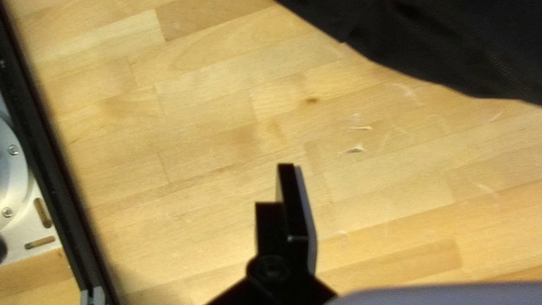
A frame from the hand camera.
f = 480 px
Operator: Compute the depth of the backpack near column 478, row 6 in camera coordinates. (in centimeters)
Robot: 26.1
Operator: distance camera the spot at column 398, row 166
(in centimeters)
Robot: 39.7
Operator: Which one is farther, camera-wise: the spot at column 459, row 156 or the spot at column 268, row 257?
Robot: spot at column 459, row 156
